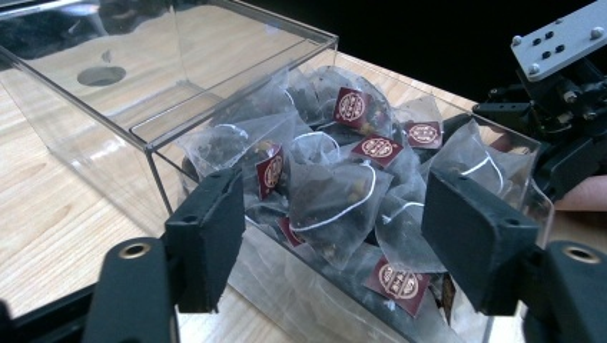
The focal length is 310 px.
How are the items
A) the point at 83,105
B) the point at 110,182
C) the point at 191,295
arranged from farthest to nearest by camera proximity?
the point at 110,182, the point at 83,105, the point at 191,295

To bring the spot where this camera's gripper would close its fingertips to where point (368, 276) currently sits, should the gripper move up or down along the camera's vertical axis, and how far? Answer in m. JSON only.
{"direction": "down", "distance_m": 0.033}

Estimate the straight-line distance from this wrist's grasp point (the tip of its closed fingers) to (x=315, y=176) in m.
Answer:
0.030

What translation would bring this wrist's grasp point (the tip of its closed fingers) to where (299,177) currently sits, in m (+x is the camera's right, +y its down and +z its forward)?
(-0.011, -0.005, 0.034)

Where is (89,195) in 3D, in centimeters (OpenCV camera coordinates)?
(-16.9, 1.8, 24.3)

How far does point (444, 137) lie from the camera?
18.9 cm

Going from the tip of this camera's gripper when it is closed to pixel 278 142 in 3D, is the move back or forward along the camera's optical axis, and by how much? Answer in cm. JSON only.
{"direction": "forward", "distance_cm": 3.1}

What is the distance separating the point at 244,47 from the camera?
26.8cm

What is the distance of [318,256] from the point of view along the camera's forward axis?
12.6 centimetres

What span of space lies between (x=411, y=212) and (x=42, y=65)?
0.280 metres

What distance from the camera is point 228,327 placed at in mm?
184

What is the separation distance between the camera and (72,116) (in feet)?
0.538

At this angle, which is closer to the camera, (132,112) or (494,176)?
(494,176)

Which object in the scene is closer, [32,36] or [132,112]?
[32,36]

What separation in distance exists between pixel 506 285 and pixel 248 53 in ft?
0.836

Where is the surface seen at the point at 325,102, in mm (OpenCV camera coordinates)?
(14, -43, 191)

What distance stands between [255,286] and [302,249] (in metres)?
0.061

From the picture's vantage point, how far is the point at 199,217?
0.069 m

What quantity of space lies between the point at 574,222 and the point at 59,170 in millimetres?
438

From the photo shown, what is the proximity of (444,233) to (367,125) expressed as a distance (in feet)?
0.335

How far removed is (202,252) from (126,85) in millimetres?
297

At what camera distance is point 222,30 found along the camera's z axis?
0.893 feet

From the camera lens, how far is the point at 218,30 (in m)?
0.275

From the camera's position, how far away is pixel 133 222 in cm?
22.8

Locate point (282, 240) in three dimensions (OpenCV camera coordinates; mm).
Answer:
(-8, 28, 125)

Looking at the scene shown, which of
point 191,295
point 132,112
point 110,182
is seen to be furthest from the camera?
point 132,112
